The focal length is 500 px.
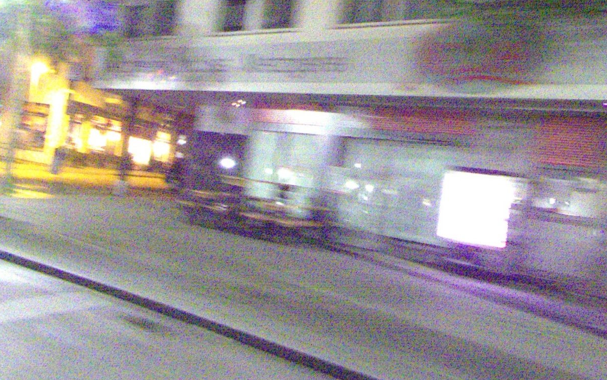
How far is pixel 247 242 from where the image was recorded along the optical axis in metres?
9.75

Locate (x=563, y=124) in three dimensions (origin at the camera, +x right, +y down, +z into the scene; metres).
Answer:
(4.86, -1.19, 8.86)

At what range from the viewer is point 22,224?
8.70 m

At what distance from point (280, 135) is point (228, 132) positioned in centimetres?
172

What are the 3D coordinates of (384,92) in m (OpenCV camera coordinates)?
(1.67, -1.91, 10.04)

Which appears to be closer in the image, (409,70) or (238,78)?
(409,70)

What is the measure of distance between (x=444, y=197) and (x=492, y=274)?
238cm

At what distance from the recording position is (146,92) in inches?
600

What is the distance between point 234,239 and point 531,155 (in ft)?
19.4

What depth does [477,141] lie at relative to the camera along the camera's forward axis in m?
9.78

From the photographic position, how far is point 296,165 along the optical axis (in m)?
12.7

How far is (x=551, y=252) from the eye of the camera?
8.86 m

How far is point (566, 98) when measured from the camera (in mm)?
7890

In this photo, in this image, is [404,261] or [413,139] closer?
[404,261]

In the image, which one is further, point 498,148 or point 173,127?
point 173,127

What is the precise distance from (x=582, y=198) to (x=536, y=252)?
1.28 metres

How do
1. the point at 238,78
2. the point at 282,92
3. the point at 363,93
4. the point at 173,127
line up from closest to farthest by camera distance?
the point at 363,93, the point at 282,92, the point at 238,78, the point at 173,127

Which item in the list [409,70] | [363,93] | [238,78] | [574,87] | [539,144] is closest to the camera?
[574,87]

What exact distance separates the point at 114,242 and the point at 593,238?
8.07m

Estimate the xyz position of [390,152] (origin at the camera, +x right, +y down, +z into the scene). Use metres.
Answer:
(2.02, -0.82, 11.41)

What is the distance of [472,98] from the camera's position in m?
8.89

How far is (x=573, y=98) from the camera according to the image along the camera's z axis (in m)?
7.84

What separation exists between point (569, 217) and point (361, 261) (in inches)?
154
